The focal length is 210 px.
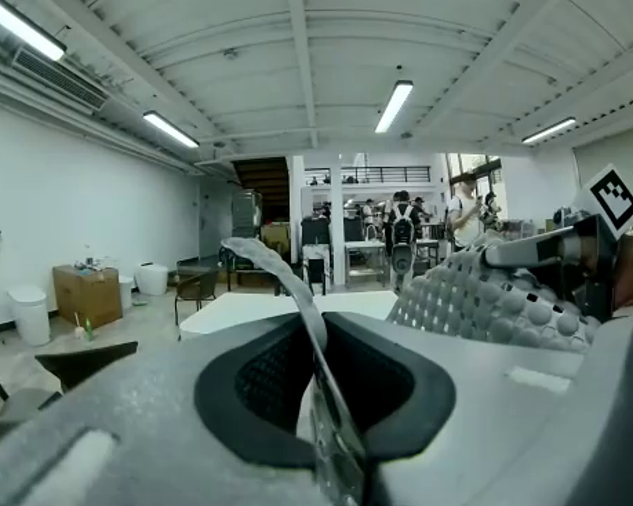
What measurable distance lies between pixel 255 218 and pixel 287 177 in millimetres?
1329

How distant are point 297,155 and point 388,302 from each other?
3.490 m

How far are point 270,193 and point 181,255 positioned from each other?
2689 millimetres

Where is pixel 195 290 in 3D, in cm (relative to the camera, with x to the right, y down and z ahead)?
(-133.3, 45.0, 215.0)

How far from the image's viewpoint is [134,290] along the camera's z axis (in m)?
3.126

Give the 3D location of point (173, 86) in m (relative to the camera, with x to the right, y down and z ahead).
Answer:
(-1.726, -1.896, 1.664)

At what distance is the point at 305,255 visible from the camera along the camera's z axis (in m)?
3.533

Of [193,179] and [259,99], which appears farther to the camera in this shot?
[193,179]

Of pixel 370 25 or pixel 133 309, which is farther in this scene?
pixel 133 309

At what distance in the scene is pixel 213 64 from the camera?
4.776 ft

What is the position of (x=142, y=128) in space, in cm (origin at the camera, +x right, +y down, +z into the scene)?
(-291.2, -192.5, 243.5)

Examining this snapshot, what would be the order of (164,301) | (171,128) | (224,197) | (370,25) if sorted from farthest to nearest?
(224,197) → (164,301) → (171,128) → (370,25)

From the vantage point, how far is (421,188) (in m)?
5.291

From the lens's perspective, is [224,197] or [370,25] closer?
[370,25]

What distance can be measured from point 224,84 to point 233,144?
1765 mm

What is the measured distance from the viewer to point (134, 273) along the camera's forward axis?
308.5cm

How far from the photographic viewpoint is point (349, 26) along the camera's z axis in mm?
1126

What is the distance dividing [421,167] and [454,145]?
160.0 centimetres

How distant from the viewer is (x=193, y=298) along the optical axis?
7.217 ft

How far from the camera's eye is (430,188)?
5.275 metres

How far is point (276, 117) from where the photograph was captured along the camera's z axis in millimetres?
2762

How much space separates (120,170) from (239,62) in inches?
109.97

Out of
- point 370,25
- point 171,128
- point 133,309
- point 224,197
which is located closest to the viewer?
point 370,25
